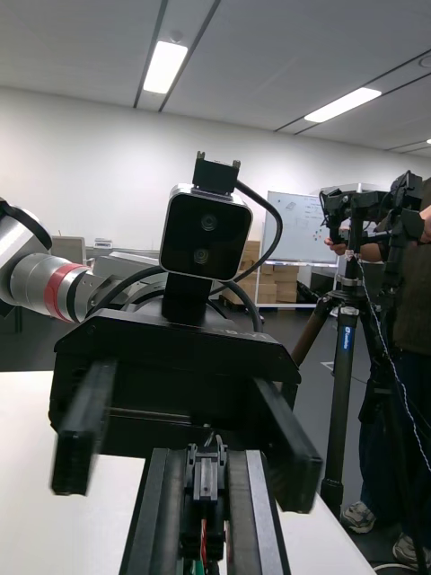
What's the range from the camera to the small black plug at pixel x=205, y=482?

I'd estimate 8.3 cm.

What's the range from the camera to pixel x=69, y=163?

I'd estimate 435.9 cm.

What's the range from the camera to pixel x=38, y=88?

I'd estimate 415.1 cm.

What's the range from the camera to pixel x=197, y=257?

I'd estimate 18.5 cm.

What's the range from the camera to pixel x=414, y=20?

I'd estimate 265.1 cm.

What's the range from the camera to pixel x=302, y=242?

I'd estimate 466.6 cm.

